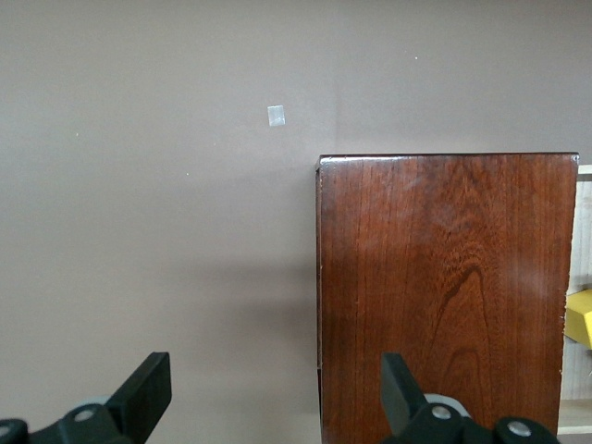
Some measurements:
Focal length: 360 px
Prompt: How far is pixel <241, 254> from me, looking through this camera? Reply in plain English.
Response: Close to 58 centimetres.

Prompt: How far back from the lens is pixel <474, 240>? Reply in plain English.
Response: Somewhere near 36 centimetres.

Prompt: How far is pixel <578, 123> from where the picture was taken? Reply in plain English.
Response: Close to 55 centimetres.

